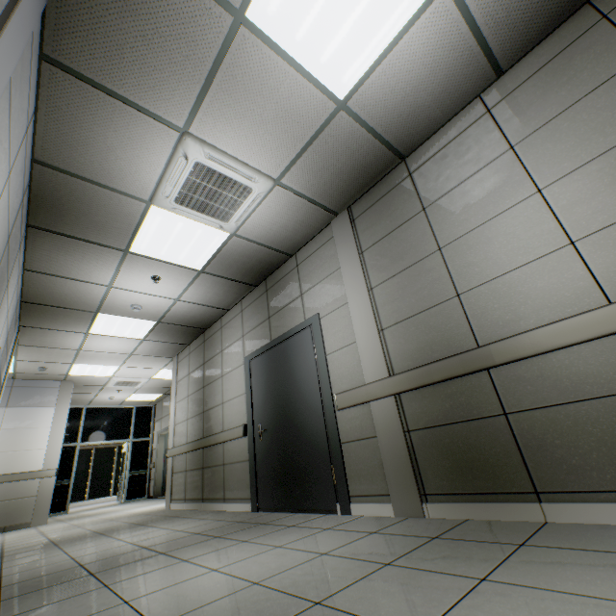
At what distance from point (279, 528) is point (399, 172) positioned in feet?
12.4

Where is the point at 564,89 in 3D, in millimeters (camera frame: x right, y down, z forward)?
(1921, -1633, 2307)

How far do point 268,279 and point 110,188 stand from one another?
248 cm

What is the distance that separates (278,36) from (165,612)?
3504 mm

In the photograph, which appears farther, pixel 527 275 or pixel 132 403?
pixel 132 403

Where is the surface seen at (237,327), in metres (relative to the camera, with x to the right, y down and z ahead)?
(-1.29, 0.36, 5.60)

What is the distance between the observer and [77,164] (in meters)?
2.87

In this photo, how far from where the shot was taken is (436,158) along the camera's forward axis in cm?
305

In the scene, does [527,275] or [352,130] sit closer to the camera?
[527,275]

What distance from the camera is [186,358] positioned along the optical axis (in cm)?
727

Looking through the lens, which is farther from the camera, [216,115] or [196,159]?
[196,159]

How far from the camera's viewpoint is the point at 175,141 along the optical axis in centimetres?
280

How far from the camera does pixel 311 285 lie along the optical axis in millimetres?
4184

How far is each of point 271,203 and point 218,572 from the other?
3354 millimetres

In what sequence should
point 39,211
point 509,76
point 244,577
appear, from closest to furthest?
point 244,577 < point 509,76 < point 39,211

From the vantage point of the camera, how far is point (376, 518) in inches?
106

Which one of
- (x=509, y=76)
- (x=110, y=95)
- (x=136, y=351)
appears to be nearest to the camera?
(x=110, y=95)

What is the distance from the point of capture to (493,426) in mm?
2250

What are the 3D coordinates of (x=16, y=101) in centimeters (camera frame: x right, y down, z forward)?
(-177, -126, 188)

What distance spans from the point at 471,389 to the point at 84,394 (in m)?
11.3

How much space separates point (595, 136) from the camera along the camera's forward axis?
2113 mm

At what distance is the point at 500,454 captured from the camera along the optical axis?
2.18 m

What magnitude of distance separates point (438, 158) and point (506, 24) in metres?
1.00
